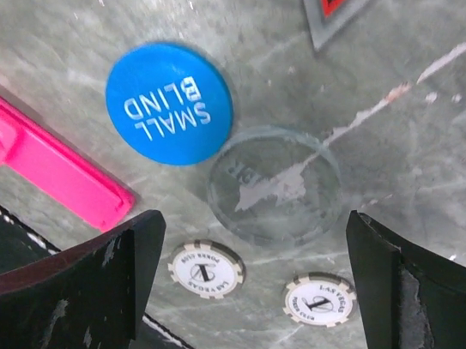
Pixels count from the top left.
Verify: width of the blue button at x=167, y=93 > 25 millimeters? Format: JSON
Answer:
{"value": true}
What's the distance to the blue button at x=167, y=93 from the camera position (millimeters)? Format: JSON
Answer:
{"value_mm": 140}
